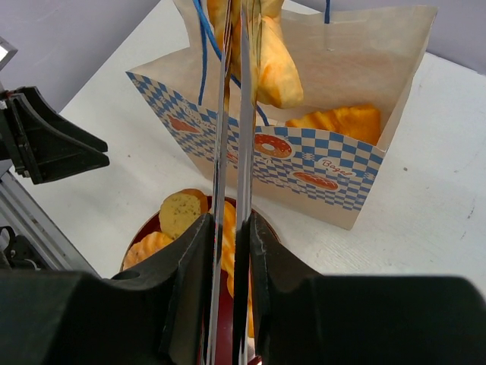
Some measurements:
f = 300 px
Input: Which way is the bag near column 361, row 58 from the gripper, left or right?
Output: Right
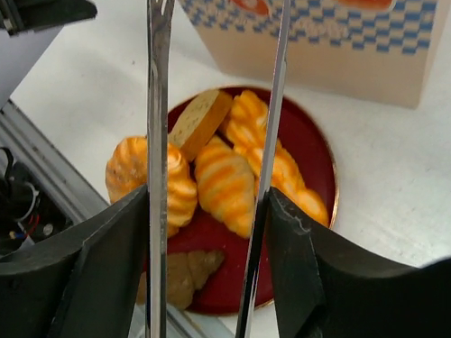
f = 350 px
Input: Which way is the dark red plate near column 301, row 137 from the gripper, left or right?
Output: Right
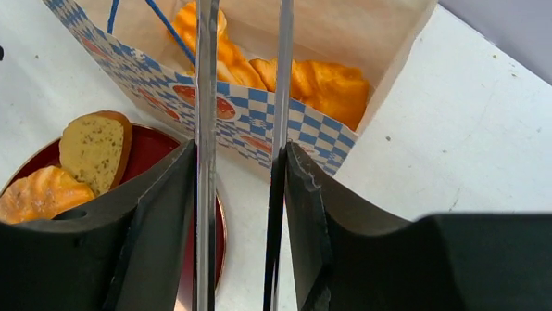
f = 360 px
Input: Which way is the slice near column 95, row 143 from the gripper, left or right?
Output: Left
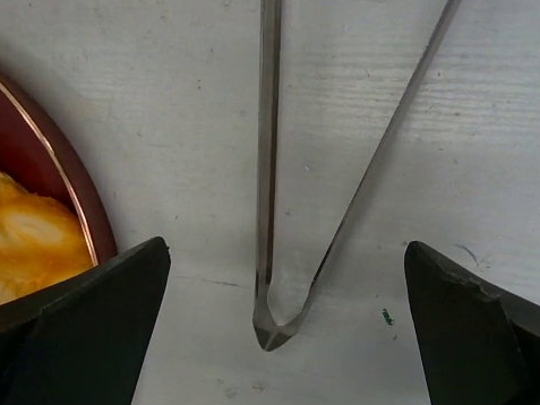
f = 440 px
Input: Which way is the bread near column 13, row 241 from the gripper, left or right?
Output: Left
